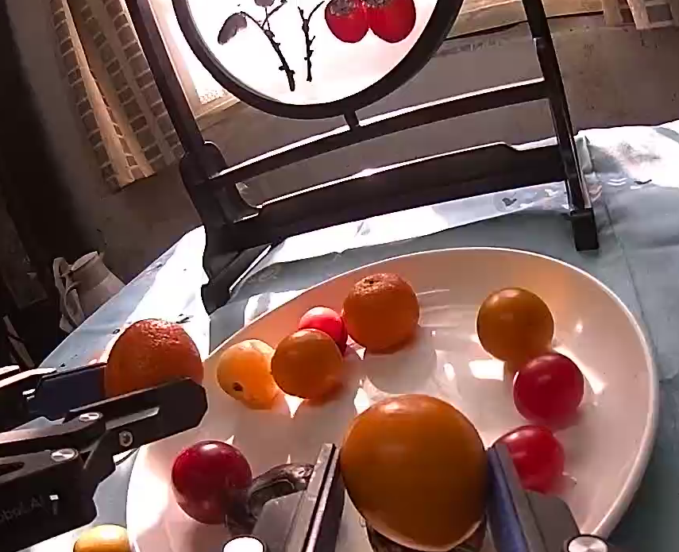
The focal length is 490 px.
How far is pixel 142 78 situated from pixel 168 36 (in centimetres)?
14.9

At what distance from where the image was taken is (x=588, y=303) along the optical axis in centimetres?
21.4

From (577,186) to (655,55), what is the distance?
69.3cm

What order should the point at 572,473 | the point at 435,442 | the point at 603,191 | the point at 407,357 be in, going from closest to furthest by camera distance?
1. the point at 435,442
2. the point at 572,473
3. the point at 407,357
4. the point at 603,191

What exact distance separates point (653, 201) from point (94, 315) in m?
0.631

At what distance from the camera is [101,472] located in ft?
0.387

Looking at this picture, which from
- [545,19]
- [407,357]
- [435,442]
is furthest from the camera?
[545,19]

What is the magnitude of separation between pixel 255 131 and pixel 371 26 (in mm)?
846

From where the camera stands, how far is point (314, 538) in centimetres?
8.0

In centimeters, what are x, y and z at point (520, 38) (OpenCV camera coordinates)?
(33.3, -47.9, 83.6)

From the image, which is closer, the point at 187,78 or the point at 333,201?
the point at 333,201

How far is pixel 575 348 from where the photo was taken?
214 millimetres

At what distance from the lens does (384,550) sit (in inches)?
5.74

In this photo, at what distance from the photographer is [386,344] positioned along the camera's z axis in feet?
0.913

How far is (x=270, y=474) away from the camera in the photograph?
194 millimetres

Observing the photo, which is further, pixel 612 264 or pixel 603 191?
pixel 603 191

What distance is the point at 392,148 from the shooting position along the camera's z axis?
1036 mm

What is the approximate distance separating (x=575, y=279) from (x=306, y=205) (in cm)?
29.0

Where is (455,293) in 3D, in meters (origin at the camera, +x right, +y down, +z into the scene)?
(0.069, 0.010, 0.288)

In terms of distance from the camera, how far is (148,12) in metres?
0.420

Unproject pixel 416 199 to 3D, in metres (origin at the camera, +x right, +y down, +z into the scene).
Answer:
(0.066, -0.067, 0.420)

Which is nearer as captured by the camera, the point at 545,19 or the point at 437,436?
the point at 437,436

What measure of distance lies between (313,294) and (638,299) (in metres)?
0.205
